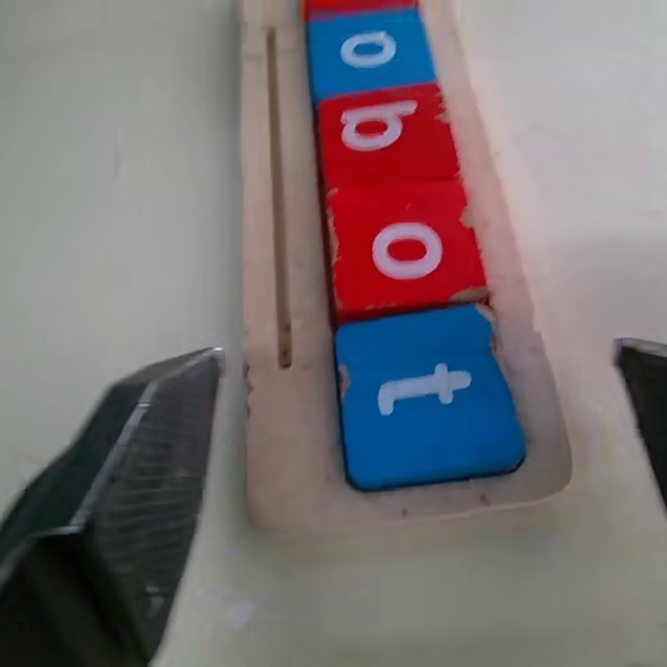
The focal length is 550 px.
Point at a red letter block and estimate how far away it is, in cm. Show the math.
Pixel: (403, 239)
Endpoints: (333, 257), (474, 233)
Size in the image = sqrt((474 - 333)**2 + (257 - 233)**2) = 143 px
Real size ~ 2.9 cm
Depth = focal length * real size / size in the image = 550 * 2.9 / 143 = 11.2 cm
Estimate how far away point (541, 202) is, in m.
0.13
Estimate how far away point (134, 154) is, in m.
0.15
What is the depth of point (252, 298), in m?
0.12
